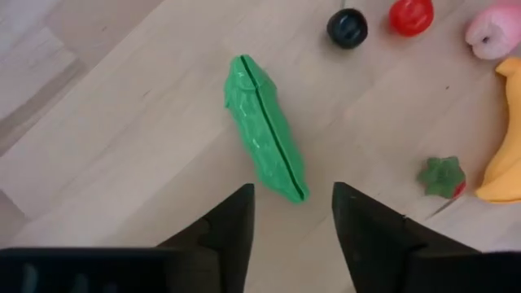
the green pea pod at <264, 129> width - 3 cm
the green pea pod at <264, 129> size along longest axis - 9 cm
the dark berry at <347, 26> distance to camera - 16 cm
